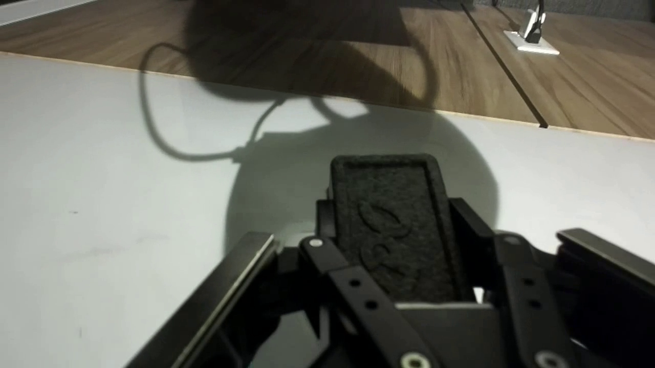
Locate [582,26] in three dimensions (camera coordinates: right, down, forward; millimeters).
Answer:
(715, -439, 1050)

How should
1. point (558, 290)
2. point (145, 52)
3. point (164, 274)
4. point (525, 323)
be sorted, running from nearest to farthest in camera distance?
1. point (525, 323)
2. point (558, 290)
3. point (164, 274)
4. point (145, 52)

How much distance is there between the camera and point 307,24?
85.2cm

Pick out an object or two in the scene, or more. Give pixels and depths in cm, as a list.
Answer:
- small white fitting (528, 47): 80.9 cm

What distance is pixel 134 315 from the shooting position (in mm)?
232

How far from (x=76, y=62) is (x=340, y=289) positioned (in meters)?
0.644

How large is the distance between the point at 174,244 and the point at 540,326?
259 millimetres

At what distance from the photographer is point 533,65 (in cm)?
71.6

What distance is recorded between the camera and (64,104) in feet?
1.491

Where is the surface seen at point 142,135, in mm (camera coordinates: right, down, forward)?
(-199, -52, 406)

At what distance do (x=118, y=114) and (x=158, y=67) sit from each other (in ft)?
0.540

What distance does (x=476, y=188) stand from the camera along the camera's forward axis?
376mm

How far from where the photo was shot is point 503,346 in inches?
3.21

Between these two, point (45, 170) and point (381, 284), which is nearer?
point (381, 284)

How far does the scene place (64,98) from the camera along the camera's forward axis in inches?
18.39

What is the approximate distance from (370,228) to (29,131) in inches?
16.50

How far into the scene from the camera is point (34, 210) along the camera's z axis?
0.987 ft

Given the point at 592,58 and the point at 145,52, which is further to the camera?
the point at 592,58
